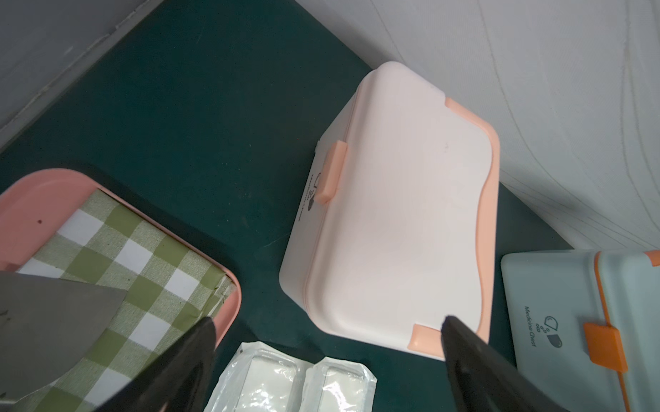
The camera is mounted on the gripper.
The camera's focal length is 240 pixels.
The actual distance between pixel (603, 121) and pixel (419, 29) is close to 26.5cm.
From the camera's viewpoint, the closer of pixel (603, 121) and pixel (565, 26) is pixel (565, 26).
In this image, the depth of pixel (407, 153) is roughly 18.7cm.
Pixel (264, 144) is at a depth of 30.8cm.
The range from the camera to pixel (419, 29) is 31.8cm.
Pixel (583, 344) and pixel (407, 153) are 39.8cm apart.
